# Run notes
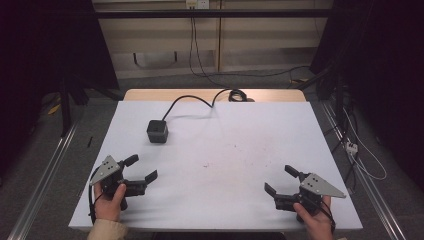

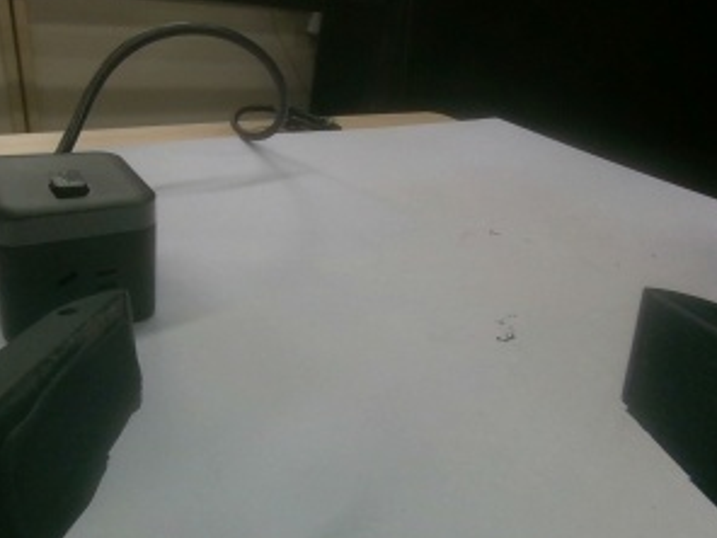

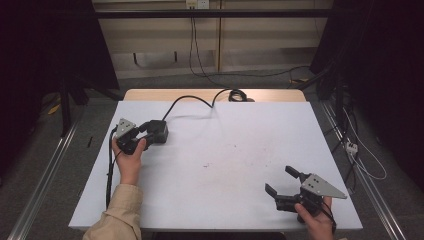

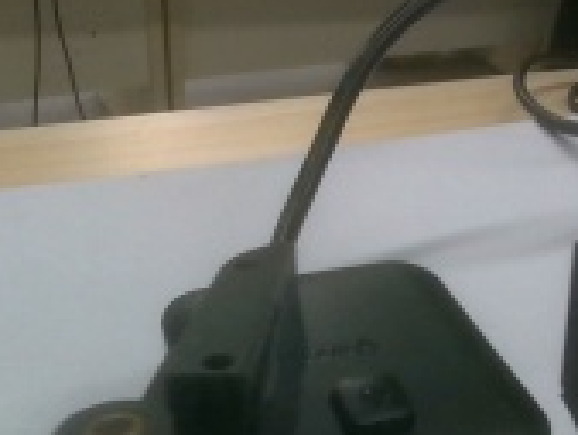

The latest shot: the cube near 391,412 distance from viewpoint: 12.2cm
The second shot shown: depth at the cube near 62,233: 18.3cm
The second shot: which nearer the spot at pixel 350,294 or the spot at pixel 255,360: the spot at pixel 255,360
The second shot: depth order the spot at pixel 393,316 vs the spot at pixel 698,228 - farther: the spot at pixel 698,228
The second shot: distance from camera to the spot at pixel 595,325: 29.9cm
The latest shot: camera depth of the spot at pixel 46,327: 23.2cm
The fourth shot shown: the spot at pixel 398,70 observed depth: 166.9cm
